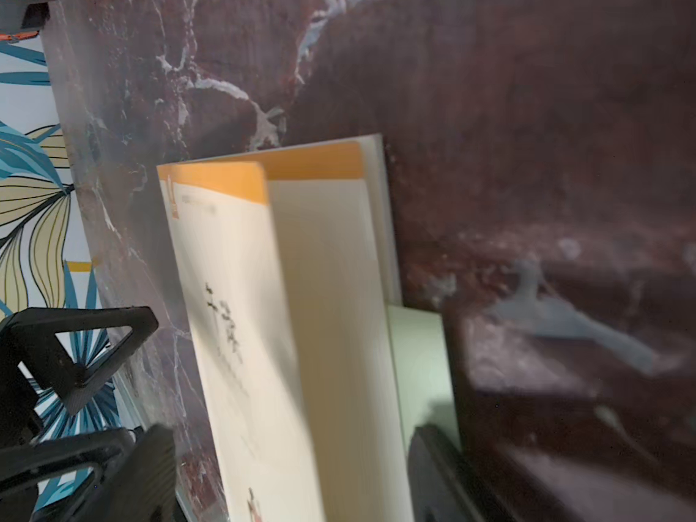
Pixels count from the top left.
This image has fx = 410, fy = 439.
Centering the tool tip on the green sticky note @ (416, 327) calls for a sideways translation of 2.9 centimeters to the right.
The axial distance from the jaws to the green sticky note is 1.2 centimeters.
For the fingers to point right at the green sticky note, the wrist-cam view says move up.
